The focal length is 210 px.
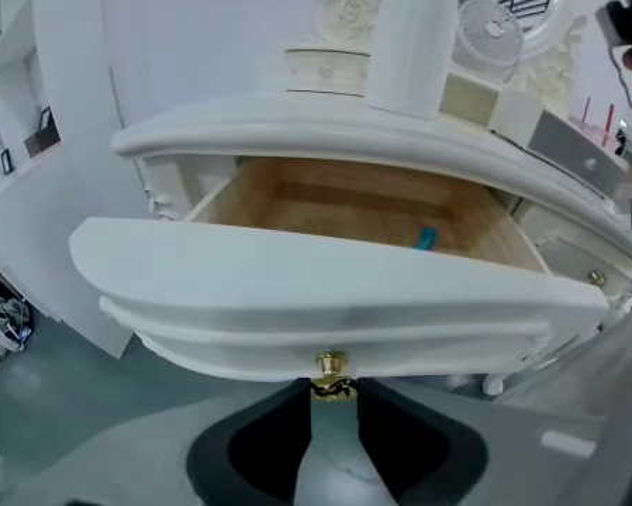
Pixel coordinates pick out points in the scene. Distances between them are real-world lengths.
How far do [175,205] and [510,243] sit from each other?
0.404 m

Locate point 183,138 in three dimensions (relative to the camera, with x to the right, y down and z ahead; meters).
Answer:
(-0.124, -0.109, 0.175)

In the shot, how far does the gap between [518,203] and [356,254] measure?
249 millimetres

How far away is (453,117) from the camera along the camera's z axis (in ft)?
1.019

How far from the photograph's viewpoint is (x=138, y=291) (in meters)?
0.090

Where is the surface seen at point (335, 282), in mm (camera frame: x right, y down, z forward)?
(8, 12, 86)

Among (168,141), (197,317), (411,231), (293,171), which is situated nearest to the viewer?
(197,317)

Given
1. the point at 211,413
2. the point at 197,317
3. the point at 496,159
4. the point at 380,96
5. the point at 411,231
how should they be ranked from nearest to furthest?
the point at 211,413 → the point at 197,317 → the point at 496,159 → the point at 380,96 → the point at 411,231

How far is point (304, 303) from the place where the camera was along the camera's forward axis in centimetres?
8.5

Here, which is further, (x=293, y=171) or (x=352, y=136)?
(x=293, y=171)

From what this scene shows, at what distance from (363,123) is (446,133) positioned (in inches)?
3.36

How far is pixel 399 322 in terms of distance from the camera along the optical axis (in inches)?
3.46

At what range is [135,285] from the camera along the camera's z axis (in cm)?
9.1

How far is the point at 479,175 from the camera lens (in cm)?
15.5

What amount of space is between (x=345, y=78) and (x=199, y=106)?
259mm

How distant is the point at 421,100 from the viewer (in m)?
0.193

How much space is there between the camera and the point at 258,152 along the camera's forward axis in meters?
0.172

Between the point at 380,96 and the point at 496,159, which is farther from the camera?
the point at 380,96

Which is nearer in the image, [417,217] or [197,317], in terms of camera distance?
[197,317]

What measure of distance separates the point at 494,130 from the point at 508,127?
4.6cm

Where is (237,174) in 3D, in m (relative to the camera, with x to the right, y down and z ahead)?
(-0.082, -0.083, 0.213)

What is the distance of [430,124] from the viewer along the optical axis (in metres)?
0.190

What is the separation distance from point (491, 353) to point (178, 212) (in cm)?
36.5
